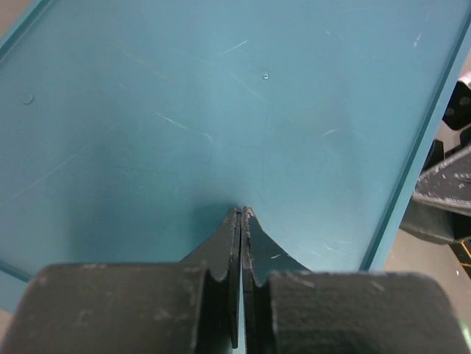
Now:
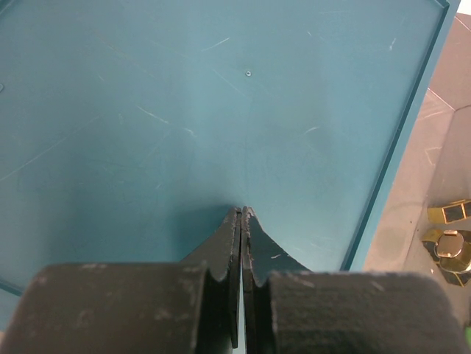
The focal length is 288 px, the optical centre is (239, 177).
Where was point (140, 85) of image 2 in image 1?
[158, 91]
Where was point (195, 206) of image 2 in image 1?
[211, 209]
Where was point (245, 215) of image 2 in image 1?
on the gripper
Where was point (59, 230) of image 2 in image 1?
[83, 231]
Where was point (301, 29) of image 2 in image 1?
[319, 30]
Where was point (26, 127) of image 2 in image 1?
[52, 134]
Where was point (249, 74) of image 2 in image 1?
[265, 77]
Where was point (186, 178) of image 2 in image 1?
[203, 182]
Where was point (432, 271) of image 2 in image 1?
[457, 272]
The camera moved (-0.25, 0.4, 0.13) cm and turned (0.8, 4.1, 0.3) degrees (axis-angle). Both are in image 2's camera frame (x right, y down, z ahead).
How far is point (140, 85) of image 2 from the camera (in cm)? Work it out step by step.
In image 1: (158, 91)
Lens distortion: small
Corrected for the turn = (158, 91) rotated by (-0.8, -4.1, -0.3) degrees = (135, 94)
Shift in y = 94 - 85 = 9 px, too small to triangulate
Depth by eye ~ 14.6 cm
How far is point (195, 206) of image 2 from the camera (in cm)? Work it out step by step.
In image 1: (211, 209)
Lens distortion: small
Corrected for the turn = (211, 209) rotated by (-0.8, -4.1, -0.3) degrees = (190, 214)
Shift in y = 214 - 206 = 8 px, too small to triangulate
Depth by eye ~ 14.7 cm
